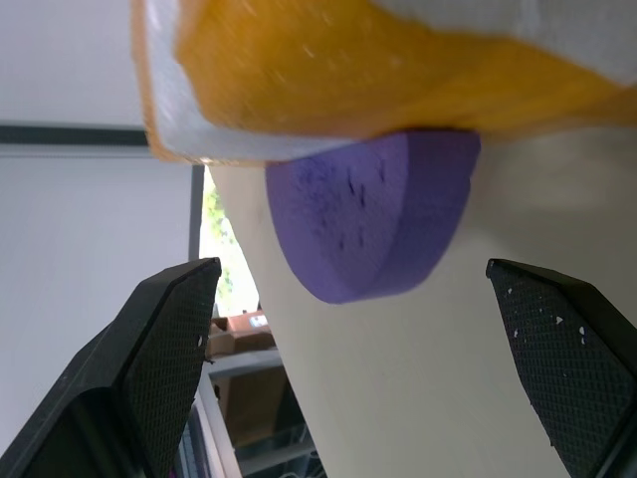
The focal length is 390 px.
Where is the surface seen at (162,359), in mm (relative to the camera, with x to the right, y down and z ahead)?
(-27, 21, 68)

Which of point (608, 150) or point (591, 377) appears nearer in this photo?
point (591, 377)

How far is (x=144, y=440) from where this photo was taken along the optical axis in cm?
6.2

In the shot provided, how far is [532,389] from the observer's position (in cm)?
8.3

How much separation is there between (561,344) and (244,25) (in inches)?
3.21

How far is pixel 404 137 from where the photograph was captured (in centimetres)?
8.5

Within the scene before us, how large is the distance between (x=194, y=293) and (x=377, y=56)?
0.059 metres

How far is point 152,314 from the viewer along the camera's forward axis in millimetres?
67

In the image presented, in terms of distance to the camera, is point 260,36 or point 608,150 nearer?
point 260,36

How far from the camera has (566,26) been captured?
0.219 feet

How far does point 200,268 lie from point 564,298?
0.075 m

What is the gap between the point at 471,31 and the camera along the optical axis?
63 millimetres

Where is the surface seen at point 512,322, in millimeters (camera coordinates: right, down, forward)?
(45, 19, 91)

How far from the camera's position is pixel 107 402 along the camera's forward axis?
57 millimetres

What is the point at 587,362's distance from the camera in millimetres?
66

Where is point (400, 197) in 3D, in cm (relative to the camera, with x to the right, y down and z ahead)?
(1.9, -1.0, 9.3)

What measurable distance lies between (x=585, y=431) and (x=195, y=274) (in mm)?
80

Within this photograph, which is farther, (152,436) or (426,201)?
(426,201)

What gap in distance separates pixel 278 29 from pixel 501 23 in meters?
0.036

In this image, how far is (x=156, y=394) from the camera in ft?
0.215
